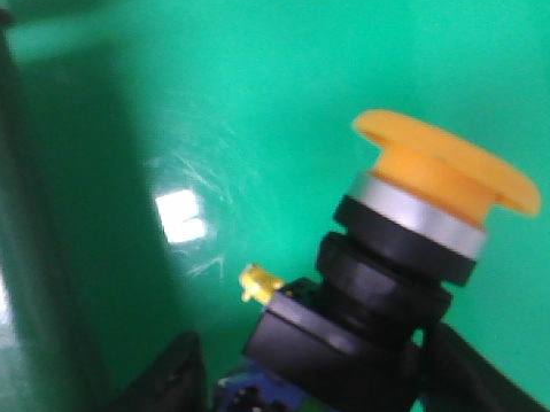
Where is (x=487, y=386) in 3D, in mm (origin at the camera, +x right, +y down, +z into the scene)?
(33, 28, 85)

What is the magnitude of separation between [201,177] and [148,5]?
55mm

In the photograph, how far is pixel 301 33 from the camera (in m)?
0.18

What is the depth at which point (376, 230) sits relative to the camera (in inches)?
3.81

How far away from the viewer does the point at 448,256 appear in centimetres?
9.5

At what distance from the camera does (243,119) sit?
181 millimetres

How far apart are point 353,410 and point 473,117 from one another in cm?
12.2

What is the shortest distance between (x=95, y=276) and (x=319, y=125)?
3.32 inches

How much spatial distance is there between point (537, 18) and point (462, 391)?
0.14m

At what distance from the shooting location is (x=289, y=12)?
182mm

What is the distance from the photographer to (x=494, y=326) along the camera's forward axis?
187mm

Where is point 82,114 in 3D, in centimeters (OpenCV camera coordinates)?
(-5.9, -2.8, 17.8)

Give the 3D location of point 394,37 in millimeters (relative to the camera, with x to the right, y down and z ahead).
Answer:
(39, -54, 182)

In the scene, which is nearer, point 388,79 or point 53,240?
point 53,240

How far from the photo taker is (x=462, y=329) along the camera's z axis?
0.19m

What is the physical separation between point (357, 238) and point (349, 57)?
98 mm

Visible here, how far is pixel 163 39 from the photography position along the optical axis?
0.18m

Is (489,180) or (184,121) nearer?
(489,180)

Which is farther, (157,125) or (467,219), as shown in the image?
(157,125)

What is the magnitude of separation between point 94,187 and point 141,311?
0.04 meters

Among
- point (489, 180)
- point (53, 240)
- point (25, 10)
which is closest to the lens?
point (489, 180)

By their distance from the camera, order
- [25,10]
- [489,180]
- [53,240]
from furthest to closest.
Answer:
[25,10], [53,240], [489,180]

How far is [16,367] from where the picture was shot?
11.5 cm
